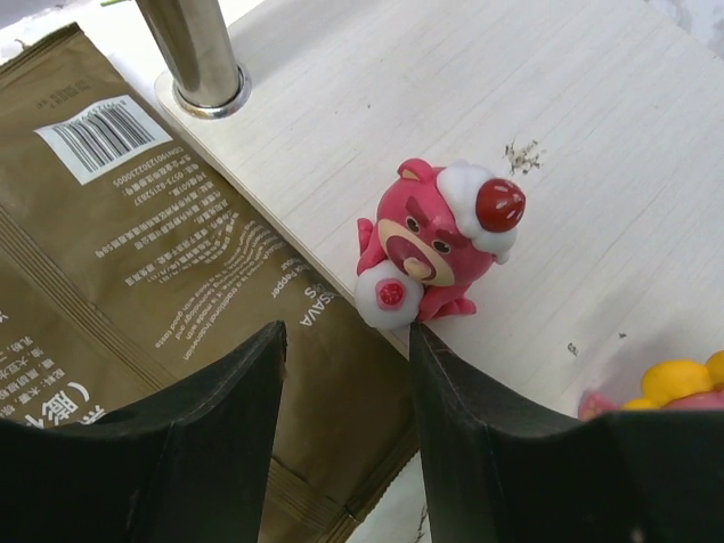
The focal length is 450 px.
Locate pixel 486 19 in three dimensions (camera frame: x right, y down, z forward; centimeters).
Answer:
(5.6, -11.4, 20.1)

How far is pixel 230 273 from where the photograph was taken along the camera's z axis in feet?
0.65

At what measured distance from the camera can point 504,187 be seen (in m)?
0.11

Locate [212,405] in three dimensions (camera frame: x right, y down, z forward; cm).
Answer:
(-2.7, 2.5, 8.1)

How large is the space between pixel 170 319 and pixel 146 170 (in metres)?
0.07

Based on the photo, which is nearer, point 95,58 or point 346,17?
point 346,17

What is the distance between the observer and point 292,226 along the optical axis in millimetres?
169

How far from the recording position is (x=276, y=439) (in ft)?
0.55

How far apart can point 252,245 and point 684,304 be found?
0.18m

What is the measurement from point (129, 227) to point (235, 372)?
0.14 metres

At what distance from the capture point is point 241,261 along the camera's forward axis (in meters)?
0.20

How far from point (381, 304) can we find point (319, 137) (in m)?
0.08

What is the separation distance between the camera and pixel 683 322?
16.7 cm

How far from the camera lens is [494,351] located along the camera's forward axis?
160 mm

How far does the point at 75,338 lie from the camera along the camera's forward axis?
0.586ft

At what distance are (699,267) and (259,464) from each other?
17.8cm

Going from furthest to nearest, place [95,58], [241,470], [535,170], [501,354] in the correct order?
[95,58], [535,170], [501,354], [241,470]

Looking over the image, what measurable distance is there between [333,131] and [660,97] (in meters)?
0.15

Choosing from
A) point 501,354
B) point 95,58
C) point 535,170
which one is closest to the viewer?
point 501,354

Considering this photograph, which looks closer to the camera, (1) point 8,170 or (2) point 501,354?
(2) point 501,354

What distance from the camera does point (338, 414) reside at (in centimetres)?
17.4

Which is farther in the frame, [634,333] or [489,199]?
[634,333]

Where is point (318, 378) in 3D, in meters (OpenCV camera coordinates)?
(-0.017, 0.042, 0.177)
